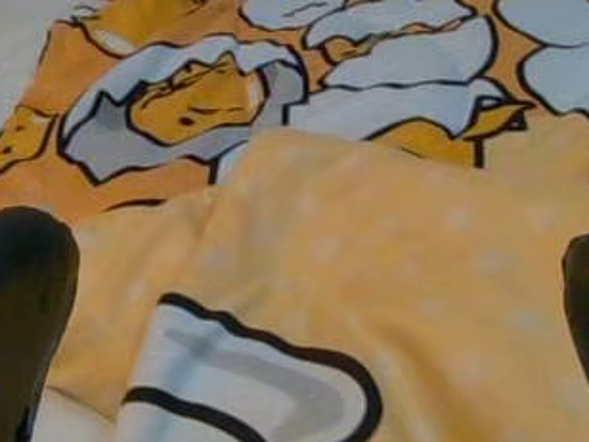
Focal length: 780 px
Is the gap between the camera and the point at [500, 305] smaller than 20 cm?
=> No
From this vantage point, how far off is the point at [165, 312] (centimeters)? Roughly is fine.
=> I'd say 30 cm.
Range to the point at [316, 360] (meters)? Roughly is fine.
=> It's roughly 0.27 m from the lens.
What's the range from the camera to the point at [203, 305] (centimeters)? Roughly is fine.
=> Looks like 30 cm.
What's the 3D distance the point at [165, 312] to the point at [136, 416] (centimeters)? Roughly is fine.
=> Straight line: 4 cm.
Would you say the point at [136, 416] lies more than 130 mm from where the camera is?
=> Yes
